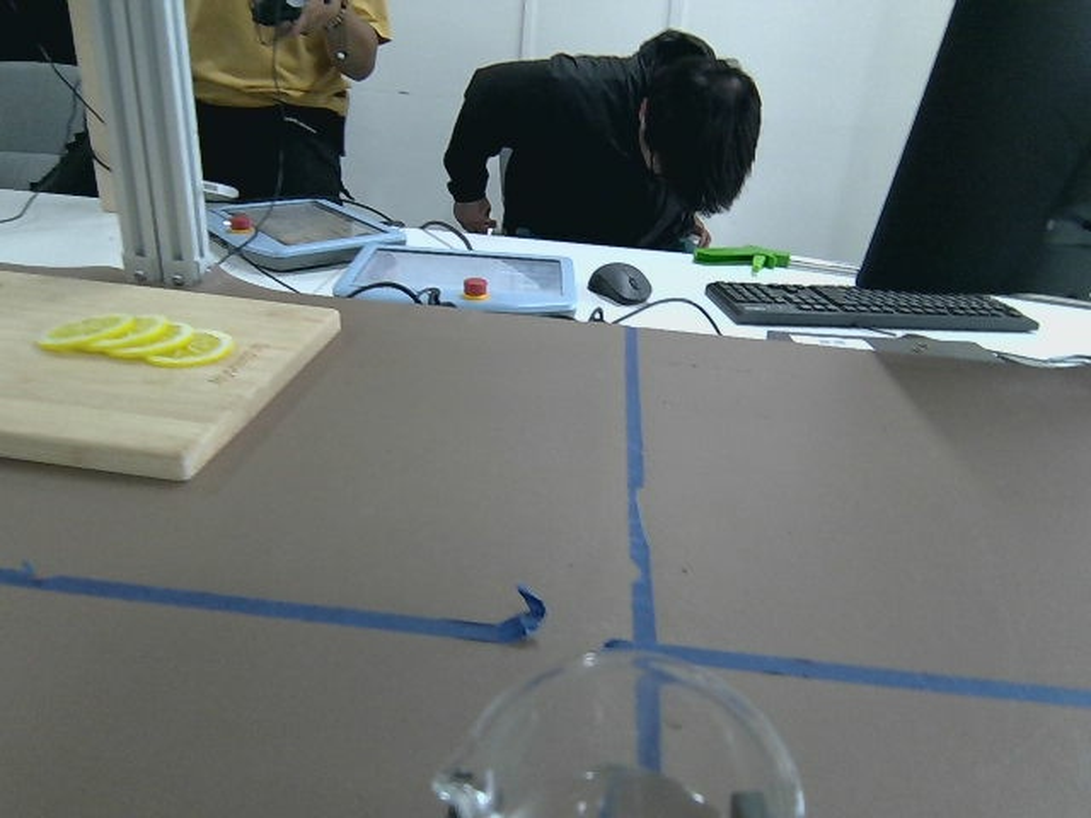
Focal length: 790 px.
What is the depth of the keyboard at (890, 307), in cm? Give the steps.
Actual span: about 44.4 cm
Endpoints: (714, 301), (1019, 312)
Apparent span = sqrt((1019 - 714)^2 + (312 - 301)^2) = 305 px
Depth = focal length * actual span / apparent span = 790 * 44.4 / 305 = 115.0 cm
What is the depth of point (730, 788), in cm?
27.2
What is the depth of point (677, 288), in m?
1.148
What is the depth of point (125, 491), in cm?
40.2
